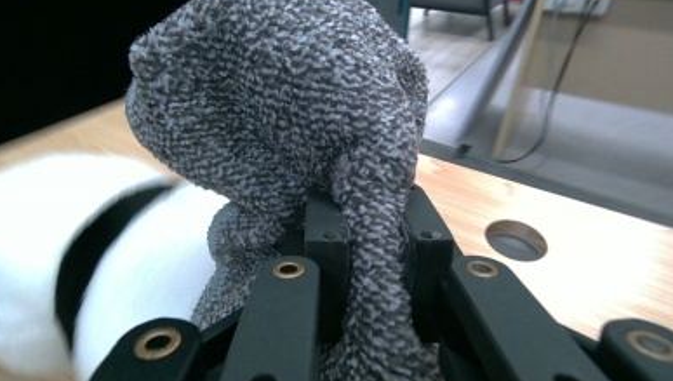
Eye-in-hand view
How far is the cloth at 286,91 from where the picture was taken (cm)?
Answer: Around 9 cm
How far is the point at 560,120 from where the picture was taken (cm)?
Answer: Around 182 cm
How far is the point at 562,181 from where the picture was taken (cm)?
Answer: Around 145 cm
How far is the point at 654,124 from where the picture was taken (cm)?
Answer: Around 179 cm
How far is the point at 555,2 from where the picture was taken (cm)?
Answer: Around 117 cm
